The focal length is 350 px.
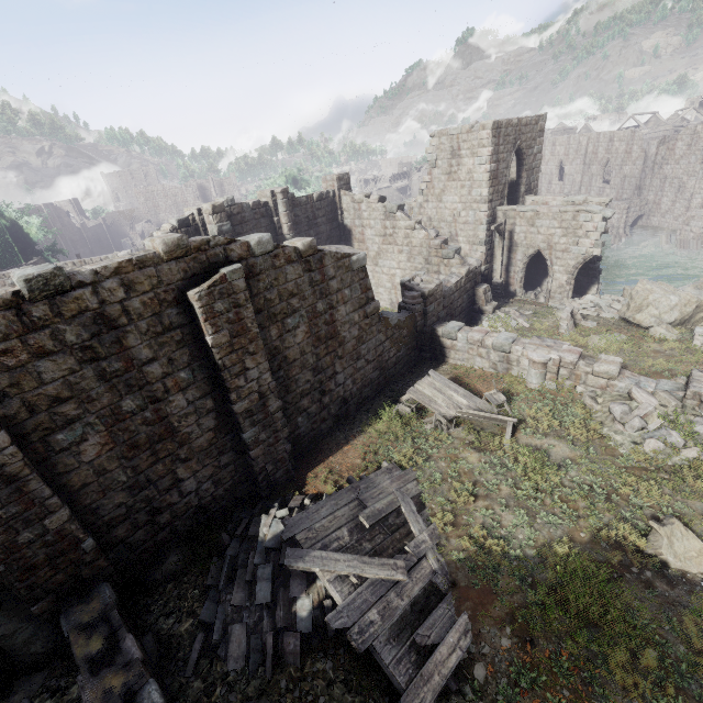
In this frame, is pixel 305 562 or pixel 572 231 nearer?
pixel 305 562

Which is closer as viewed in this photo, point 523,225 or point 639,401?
point 639,401

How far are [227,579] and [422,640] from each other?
4.52m

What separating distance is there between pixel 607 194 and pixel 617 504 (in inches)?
1939

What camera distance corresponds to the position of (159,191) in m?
72.9

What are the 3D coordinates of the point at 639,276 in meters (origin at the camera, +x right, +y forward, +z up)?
(24.87, 30.31, 6.49)

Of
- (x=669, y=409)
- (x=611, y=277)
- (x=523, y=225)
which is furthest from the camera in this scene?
(x=611, y=277)

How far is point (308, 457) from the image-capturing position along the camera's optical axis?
11938mm

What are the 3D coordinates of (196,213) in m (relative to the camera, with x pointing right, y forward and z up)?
(-7.22, 16.33, 6.40)

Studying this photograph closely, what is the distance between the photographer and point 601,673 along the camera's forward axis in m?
5.81

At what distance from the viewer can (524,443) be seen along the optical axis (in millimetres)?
10836

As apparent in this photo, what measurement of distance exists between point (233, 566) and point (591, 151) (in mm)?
58266

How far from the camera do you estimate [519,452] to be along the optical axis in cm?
985

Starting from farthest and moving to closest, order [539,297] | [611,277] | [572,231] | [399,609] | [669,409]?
[611,277], [539,297], [572,231], [669,409], [399,609]

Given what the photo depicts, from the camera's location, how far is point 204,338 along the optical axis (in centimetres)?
823

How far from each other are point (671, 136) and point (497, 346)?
7132cm

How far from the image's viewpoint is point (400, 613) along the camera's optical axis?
678 cm

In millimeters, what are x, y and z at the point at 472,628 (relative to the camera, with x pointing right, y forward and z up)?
(2350, 6805, -5369)

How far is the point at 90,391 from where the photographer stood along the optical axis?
22.7 ft

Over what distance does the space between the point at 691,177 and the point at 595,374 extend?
37.8 m

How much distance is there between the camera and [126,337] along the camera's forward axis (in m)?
7.17

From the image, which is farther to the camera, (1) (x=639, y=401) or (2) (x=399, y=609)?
(1) (x=639, y=401)

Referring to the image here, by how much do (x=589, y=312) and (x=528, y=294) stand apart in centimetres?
474
